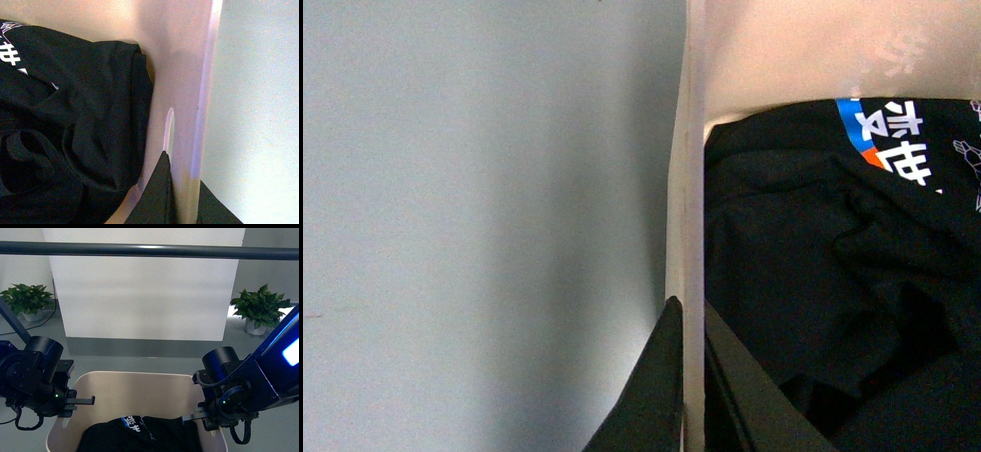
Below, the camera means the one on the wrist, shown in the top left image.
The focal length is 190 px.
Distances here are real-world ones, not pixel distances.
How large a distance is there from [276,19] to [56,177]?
0.427m

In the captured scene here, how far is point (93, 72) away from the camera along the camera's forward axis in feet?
0.636

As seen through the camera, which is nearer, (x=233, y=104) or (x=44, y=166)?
(x=44, y=166)

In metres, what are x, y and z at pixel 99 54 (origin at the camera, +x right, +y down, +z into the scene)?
(-0.053, -0.063, 0.196)

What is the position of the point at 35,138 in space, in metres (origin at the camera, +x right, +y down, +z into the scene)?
(-0.133, 0.028, 0.215)

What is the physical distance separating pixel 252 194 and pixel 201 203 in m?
0.311

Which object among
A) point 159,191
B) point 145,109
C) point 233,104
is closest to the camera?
point 159,191

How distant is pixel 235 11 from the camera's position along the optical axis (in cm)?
32.1

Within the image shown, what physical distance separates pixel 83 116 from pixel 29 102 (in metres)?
0.075

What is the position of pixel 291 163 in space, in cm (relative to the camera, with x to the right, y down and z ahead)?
(24.5, 8.5, 31.9)

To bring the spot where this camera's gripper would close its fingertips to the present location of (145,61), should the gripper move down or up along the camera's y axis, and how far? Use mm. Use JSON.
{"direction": "up", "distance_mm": 78}

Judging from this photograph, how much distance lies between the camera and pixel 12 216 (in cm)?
20.6

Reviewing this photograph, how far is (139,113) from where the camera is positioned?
0.190 m

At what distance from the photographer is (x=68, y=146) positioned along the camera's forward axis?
21.1 cm

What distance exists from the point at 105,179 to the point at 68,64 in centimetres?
12.8

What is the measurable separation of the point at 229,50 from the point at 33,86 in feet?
0.994

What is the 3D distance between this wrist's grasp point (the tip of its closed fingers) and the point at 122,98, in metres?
0.101

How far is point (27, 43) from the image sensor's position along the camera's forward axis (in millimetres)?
203

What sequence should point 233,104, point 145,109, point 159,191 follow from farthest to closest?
point 233,104
point 145,109
point 159,191

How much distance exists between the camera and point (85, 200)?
0.714 feet

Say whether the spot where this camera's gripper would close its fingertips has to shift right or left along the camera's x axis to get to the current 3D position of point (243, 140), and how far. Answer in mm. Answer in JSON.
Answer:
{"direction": "right", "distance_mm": 151}

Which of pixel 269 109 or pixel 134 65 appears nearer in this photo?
pixel 134 65

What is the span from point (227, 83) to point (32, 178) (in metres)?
0.314

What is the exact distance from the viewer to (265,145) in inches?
12.43

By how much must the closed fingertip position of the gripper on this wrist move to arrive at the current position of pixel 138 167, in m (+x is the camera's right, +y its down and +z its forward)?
(-0.019, 0.032, 0.090)

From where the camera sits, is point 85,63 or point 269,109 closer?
point 85,63

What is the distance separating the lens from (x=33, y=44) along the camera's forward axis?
7.92 inches
